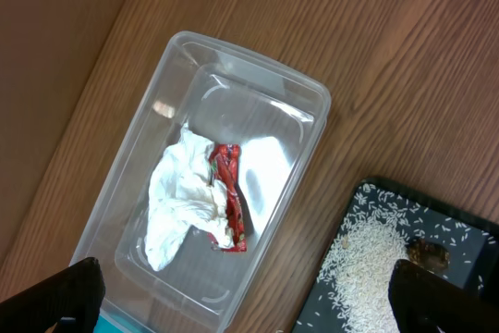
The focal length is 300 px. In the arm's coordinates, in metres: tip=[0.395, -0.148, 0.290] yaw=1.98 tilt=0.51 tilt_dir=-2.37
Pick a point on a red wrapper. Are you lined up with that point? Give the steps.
Red wrapper: pixel (224, 158)
Where the gripper would land: (290, 203)
Offset right in the image ≈ -0.085 m
Offset up in the image ≈ 0.056 m
Image right, in the arm's axes = (cos(yaw), sin(yaw)) = (cos(1.98), sin(1.98)) = (-0.398, 0.917)
Image up, in the arm's axes = (-sin(yaw), cos(yaw)) = (-0.917, -0.398)
Move = offset right × image right + offset up × image up = -0.085 × (-0.398, 0.917) + 0.056 × (-0.917, -0.398) = (-0.018, -0.100) m
New position = tip + move = (0.395, -0.148) + (-0.018, -0.100) = (0.377, -0.248) m
Length of the move = √((-0.018)² + (-0.100)²) = 0.102 m
Lined up (within 0.02 m)? 0.102 ≥ 0.02, so no
